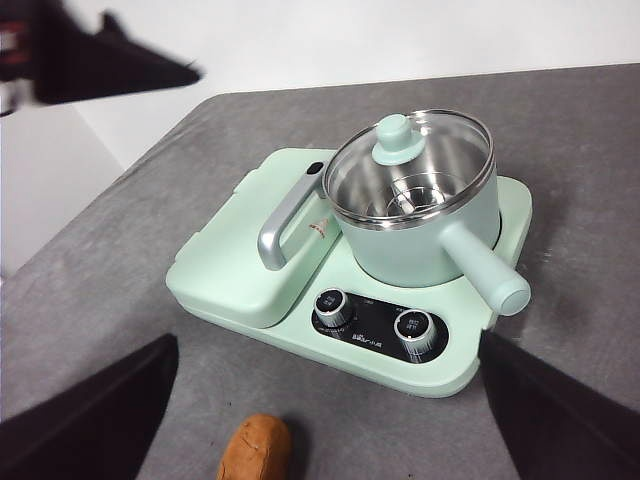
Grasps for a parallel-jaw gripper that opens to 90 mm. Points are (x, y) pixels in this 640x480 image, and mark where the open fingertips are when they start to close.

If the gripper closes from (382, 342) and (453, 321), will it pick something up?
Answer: Yes

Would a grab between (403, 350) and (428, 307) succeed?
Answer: No

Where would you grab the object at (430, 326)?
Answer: [[388, 344], [447, 324]]

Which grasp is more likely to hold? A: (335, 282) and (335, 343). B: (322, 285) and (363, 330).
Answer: B

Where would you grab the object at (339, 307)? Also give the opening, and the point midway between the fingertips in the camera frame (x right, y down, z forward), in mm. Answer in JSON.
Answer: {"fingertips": [[315, 292], [358, 332]], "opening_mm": 72, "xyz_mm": [7, 70, 431]}

